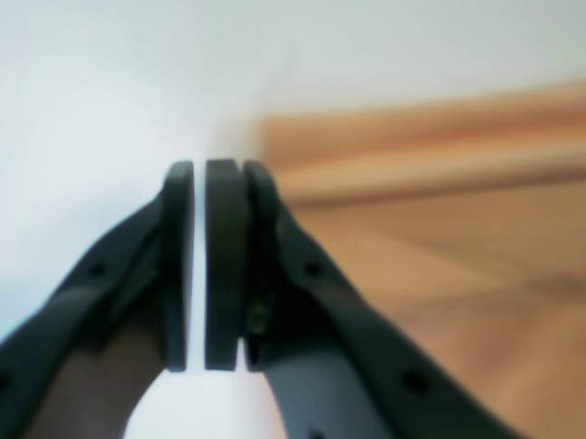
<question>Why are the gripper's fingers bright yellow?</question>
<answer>The gripper's fingers are not bright yellow; they are dark grey or black.</answer>
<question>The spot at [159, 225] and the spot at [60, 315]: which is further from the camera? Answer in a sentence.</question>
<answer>As for the spot at [159, 225] and the spot at [60, 315], the farther away is the spot at [159, 225].</answer>
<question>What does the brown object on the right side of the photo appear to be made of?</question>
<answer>It appears to be made of cardboard or wood, although the blur makes this uncertain.</answer>
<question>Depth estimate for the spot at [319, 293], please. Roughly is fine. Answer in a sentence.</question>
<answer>The distance between the camera and the spot at [319, 293] comes out to 3 in.</answer>
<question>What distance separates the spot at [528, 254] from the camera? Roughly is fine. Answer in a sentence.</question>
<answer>The distance between the lens and the spot at [528, 254] is 8 in.</answer>
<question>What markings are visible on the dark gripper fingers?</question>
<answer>Small, dark round spots that resemble screws or holes are visible along the fingers.</answer>
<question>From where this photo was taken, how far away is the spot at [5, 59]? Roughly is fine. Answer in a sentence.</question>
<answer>Seen from the camera, the spot at [5, 59] lies at a depth of 7 in.</answer>
